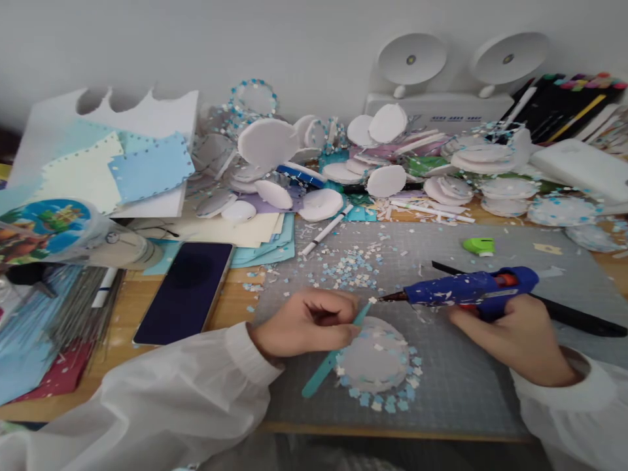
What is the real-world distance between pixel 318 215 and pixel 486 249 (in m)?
0.235

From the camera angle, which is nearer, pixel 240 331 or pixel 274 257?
pixel 240 331

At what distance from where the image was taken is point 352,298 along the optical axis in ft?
0.660

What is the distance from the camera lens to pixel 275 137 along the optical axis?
261 millimetres

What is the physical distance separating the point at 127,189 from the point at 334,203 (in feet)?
0.914

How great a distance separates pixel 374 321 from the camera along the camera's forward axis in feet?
0.745

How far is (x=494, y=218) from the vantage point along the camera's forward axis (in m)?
0.316

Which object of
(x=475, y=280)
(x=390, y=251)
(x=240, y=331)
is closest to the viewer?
(x=475, y=280)

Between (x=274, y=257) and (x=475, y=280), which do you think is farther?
(x=274, y=257)

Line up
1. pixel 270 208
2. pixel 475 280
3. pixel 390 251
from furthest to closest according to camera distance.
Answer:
pixel 270 208
pixel 390 251
pixel 475 280

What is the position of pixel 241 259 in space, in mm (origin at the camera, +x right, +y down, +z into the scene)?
(-100, 43, 297)

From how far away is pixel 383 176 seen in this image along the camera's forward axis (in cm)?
30.4

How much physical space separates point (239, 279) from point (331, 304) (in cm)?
15.1

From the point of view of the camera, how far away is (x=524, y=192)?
26.2 cm

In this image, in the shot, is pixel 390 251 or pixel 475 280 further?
pixel 390 251

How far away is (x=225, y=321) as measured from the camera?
25.7 centimetres

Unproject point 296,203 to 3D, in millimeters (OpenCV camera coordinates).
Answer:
(-27, -71, 344)

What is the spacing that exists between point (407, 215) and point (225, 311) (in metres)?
0.318

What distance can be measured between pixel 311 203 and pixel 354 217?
0.247 feet

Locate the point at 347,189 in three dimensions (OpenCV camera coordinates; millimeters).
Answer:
(56, -98, 334)

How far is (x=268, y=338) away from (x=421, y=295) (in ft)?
0.459

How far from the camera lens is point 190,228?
32.5 centimetres

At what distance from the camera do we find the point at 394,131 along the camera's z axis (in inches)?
12.12
